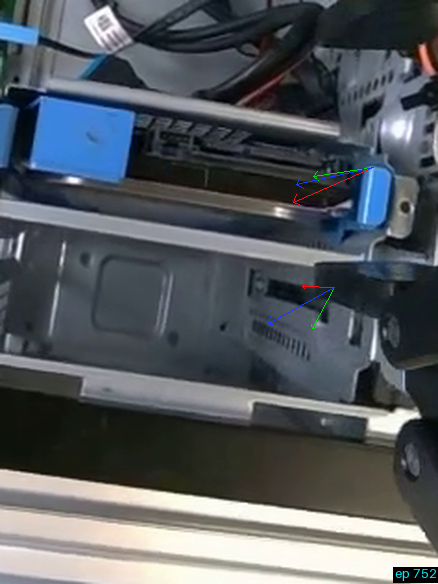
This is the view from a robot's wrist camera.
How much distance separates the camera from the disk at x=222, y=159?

roughly 0.208m

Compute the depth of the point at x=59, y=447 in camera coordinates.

roughly 0.185m

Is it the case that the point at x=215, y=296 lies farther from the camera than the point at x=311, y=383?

yes

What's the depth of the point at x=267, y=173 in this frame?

roughly 0.211m

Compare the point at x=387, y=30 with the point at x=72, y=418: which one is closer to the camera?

the point at x=387, y=30

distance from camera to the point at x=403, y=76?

roughly 0.255m

